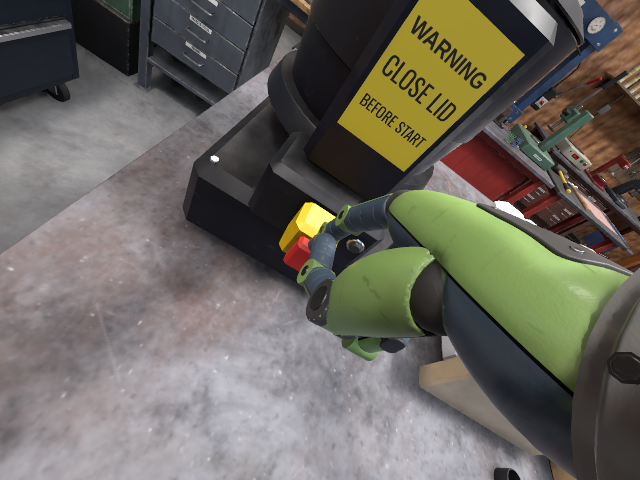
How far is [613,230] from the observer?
2101mm

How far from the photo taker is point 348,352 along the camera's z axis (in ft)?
1.40

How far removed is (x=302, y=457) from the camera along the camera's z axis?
0.32 meters

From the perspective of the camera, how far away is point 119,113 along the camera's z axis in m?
1.48

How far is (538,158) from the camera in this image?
187.6 centimetres

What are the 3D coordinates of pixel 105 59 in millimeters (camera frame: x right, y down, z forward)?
(-1228, -1033, 1602)

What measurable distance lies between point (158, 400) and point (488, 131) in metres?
2.04

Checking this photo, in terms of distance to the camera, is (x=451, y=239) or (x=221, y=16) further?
(x=221, y=16)

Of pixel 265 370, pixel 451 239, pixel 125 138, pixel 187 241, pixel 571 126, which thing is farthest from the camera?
pixel 571 126

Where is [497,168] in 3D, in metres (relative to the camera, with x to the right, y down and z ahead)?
(1.237, -0.498, 1.951)

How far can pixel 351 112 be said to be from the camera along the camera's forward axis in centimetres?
23.2

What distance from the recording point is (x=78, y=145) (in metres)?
1.28

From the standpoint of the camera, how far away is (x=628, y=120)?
3.13 metres

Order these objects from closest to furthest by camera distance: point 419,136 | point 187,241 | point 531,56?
point 531,56
point 419,136
point 187,241

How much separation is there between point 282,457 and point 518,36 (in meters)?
0.43

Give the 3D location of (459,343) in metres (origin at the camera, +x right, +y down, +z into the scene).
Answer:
(0.032, 0.024, 0.064)

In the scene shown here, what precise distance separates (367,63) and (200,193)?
24.0 cm

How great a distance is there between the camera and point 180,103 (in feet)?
5.74

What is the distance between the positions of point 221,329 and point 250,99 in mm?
524

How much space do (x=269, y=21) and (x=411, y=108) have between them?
1547 millimetres

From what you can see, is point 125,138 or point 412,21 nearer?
point 412,21

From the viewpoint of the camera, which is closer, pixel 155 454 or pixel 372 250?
pixel 155 454

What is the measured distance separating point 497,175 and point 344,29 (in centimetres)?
212.8
